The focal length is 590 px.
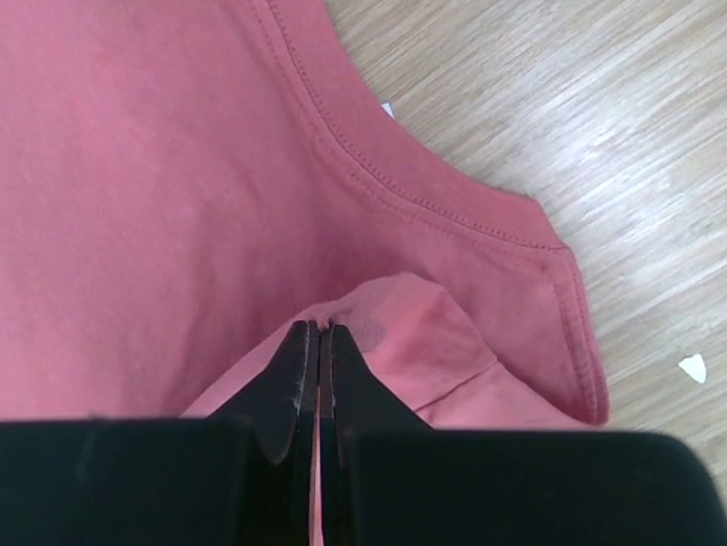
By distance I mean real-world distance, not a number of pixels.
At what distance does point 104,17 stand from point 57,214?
9.1 cm

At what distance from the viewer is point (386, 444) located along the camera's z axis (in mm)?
35

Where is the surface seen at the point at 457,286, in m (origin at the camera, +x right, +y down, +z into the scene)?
(0.040, 0.006, 0.258)

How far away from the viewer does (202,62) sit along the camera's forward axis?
0.24m

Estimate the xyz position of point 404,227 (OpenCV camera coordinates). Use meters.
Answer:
(0.017, -0.019, 0.252)

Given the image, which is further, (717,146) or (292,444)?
(717,146)

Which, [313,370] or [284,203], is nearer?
[313,370]

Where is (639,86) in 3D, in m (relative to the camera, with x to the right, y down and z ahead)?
(0.106, -0.072, 0.231)

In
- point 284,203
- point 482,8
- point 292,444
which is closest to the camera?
point 292,444

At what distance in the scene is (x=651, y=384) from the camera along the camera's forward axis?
0.863 ft

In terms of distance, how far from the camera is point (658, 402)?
265mm

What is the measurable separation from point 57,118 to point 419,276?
0.18 metres

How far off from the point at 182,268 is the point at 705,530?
256mm

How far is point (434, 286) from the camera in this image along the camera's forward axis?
25.9 cm

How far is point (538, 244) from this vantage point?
0.25 metres

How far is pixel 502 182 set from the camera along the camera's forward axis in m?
0.25

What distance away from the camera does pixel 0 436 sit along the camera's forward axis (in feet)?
0.11

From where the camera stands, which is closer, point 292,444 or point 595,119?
point 292,444

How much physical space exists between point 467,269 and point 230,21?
0.470 ft

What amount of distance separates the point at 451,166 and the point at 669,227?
0.09m

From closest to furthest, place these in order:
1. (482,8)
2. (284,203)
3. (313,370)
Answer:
1. (313,370)
2. (482,8)
3. (284,203)

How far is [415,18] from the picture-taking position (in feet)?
0.76

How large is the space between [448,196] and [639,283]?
8.8 centimetres
